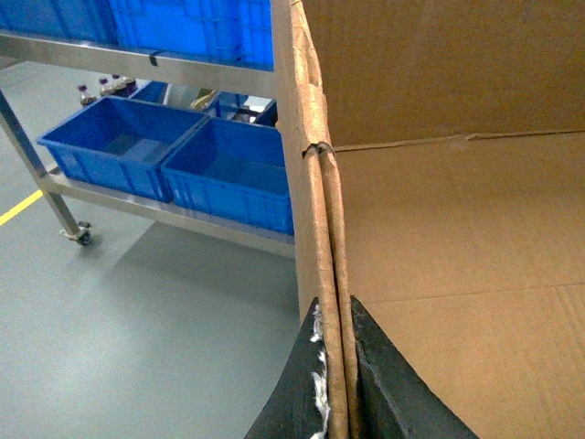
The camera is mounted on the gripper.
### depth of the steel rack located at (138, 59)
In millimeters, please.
around 822 millimeters

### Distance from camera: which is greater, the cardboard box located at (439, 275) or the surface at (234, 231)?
the surface at (234, 231)

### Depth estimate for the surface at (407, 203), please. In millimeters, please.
around 313 millimeters

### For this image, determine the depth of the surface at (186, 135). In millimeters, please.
around 1175 millimeters

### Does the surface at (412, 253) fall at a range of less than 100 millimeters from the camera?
no

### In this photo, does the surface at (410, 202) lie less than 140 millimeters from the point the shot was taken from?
no

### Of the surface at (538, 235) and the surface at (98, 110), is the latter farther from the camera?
yes

